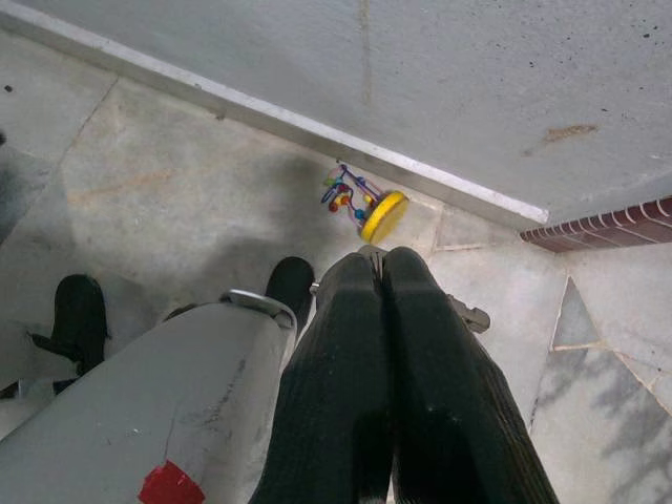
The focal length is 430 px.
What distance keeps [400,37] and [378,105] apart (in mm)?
124

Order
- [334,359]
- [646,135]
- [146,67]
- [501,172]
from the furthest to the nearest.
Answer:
[146,67], [501,172], [646,135], [334,359]

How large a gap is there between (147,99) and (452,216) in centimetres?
51.7

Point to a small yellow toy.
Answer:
[368, 205]

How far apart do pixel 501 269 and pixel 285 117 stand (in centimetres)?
39.7

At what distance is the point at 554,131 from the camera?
0.378 meters

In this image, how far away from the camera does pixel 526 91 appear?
339 millimetres

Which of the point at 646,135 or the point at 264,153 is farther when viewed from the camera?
the point at 264,153

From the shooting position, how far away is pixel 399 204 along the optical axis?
583mm

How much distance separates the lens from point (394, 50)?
0.354 m

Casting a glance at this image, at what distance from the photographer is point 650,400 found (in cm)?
64.9

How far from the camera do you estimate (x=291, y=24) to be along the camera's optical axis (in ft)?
1.227

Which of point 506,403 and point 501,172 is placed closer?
point 506,403

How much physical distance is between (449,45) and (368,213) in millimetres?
342

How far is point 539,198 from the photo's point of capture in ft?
1.768

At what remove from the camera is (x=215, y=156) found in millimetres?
665

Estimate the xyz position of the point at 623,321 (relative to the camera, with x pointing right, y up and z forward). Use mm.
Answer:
(451, -115, 653)

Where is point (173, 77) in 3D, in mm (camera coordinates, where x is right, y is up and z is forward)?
(-223, 239, 589)
